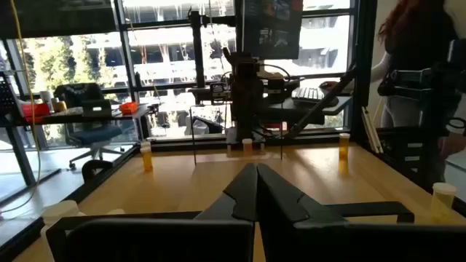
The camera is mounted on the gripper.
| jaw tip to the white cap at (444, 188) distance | 0.41 m |
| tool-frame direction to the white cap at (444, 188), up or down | down |
